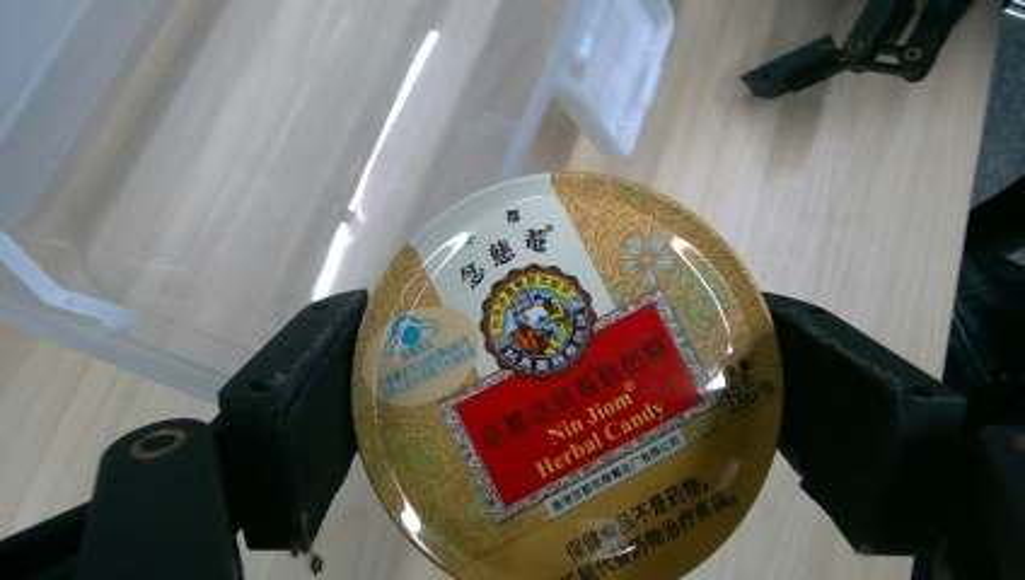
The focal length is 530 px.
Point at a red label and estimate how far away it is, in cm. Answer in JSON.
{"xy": [545, 426], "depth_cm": 8.0}
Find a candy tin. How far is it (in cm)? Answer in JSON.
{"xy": [566, 387], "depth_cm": 8.1}
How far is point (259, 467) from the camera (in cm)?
6.7
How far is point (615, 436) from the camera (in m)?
0.08
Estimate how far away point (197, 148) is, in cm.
25.0
